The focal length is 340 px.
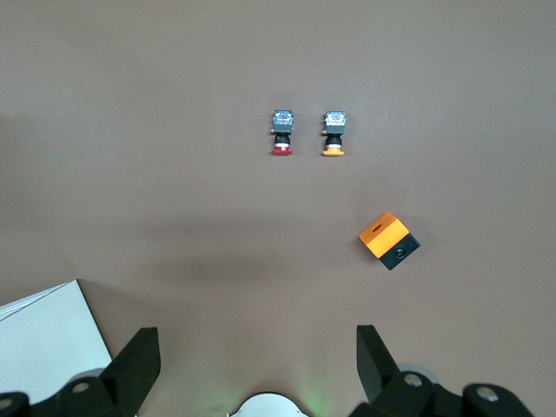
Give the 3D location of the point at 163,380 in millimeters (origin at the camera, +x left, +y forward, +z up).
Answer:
(255, 732, -375)

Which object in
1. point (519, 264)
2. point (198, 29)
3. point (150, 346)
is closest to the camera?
point (150, 346)

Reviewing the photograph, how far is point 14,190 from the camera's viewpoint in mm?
671

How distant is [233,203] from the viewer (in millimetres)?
662

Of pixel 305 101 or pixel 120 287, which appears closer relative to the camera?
pixel 305 101

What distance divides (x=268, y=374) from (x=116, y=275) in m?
0.38

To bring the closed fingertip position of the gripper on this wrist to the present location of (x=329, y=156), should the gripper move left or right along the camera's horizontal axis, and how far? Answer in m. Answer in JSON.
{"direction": "right", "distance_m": 0.105}

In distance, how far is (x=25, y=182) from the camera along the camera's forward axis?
0.67 meters

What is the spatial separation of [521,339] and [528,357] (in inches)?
1.74

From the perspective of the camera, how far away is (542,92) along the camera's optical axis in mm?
605

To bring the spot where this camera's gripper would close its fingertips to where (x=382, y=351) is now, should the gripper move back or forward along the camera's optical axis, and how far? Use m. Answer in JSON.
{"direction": "back", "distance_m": 0.040}

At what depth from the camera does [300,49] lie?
0.61 m

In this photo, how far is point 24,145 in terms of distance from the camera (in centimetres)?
65.6

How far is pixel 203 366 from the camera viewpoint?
0.72 metres

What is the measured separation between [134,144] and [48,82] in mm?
199

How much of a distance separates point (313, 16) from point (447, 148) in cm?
34.5

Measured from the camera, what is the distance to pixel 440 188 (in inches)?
25.25

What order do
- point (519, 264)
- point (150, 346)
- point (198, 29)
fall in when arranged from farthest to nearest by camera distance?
1. point (519, 264)
2. point (198, 29)
3. point (150, 346)

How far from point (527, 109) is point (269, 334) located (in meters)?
0.66

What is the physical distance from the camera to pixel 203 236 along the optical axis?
675mm

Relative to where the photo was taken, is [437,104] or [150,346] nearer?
[150,346]

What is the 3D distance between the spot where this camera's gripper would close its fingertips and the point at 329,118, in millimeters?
505

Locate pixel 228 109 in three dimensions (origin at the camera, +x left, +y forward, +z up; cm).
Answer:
(9.6, 63.1, 19.0)

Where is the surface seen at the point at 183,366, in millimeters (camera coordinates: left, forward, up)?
(209, 724, -339)

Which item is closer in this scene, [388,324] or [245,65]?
[245,65]

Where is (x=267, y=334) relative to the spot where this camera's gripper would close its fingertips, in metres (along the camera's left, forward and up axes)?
(0.016, 0.541, -0.201)

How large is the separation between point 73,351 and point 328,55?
723mm
